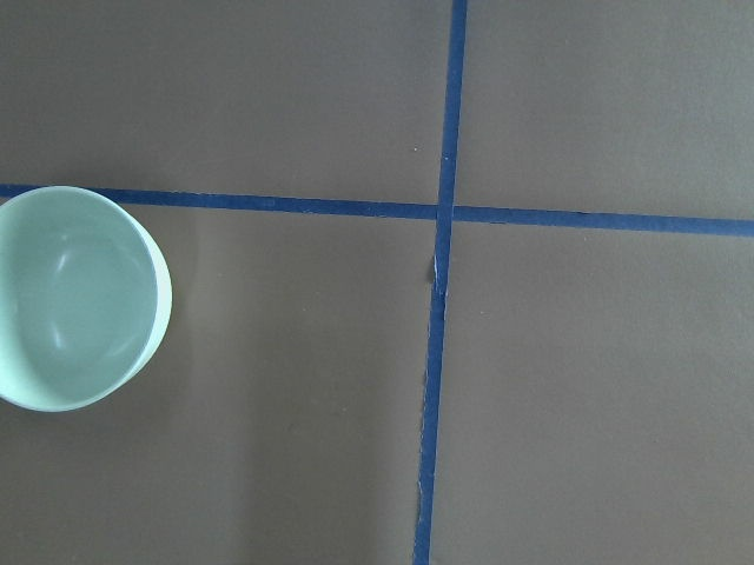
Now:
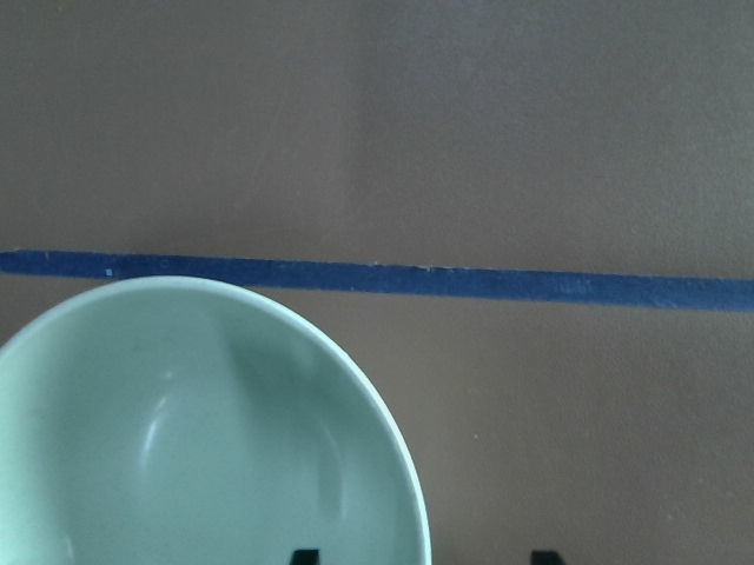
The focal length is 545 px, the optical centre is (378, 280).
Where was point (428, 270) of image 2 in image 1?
[199, 194]
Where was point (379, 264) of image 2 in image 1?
[176, 191]
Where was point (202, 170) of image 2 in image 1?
[90, 142]
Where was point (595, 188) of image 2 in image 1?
[278, 156]
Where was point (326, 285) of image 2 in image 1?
[151, 202]
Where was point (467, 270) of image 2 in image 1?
[218, 194]
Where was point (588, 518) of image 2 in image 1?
[268, 312]
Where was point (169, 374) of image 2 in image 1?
[69, 243]
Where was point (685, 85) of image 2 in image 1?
[320, 107]
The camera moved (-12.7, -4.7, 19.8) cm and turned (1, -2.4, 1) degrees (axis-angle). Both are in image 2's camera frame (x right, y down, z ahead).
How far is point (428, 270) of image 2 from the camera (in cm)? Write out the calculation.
In image 1: (199, 194)
Lens distortion: small
Without the rotation = (199, 194) rotated by (-1, 2.4, -1) degrees = (223, 208)
Disparity in x = 223 - 428 = -205 px
Pixels from centre = 223 - 378 = -155 px
Depth = (focal length · move right - pixels from centre · move ahead) / disparity = (545 · (-12.7) - (-155) · 19.8) / (-205) = (-6921.5 - (-3069)) / (-205) = -3852.5 / (-205) = 18.8 cm
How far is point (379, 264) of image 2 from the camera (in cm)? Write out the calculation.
In image 1: (176, 191)
Lens distortion: small
Without the rotation = (176, 191) rotated by (-1, 2.4, -1) degrees = (201, 205)
Disparity in x = 201 - 379 = -178 px
Pixels from centre = 201 - 378 = -177 px
Depth = (focal length · move right - pixels from centre · move ahead) / disparity = (545 · (-12.7) - (-177) · 19.8) / (-178) = (-6921.5 - (-3504.6)) / (-178) = -3416.9 / (-178) = 19.2 cm
